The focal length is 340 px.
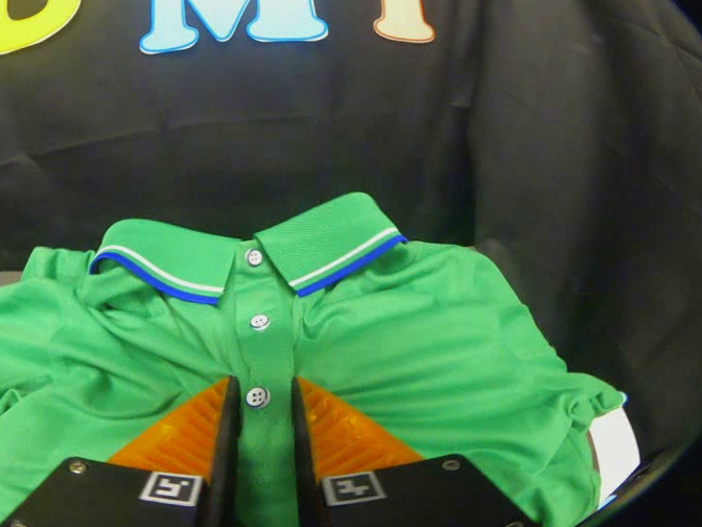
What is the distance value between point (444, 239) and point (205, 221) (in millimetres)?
642

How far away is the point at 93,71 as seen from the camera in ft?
1.229

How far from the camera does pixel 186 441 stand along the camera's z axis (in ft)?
0.267

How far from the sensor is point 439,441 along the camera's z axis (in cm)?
12.4

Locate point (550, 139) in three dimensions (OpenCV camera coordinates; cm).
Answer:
(46.4, -29.6, 62.4)

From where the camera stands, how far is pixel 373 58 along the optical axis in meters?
0.560

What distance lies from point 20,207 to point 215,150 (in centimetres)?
43.6

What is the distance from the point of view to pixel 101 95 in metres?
0.410

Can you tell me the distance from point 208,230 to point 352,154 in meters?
0.350

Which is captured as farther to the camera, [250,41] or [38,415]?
[250,41]

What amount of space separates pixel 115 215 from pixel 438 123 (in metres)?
0.736

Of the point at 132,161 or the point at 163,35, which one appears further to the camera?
the point at 132,161

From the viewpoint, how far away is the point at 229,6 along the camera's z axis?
15.75 inches

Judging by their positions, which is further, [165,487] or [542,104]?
[542,104]

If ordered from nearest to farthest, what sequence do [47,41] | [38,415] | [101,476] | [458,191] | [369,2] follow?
[101,476] → [38,415] → [47,41] → [369,2] → [458,191]

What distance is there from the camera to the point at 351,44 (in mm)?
527

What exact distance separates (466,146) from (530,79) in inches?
10.38

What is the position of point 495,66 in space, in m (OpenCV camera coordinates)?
(0.372, -0.501, 0.618)

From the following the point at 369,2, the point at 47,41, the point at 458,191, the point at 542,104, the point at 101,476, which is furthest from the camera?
the point at 458,191

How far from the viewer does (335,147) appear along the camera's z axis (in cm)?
65.3

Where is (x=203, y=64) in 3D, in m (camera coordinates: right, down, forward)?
(-0.234, -0.397, 0.455)

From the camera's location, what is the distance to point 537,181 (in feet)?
2.243

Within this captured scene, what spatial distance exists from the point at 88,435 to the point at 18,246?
697mm
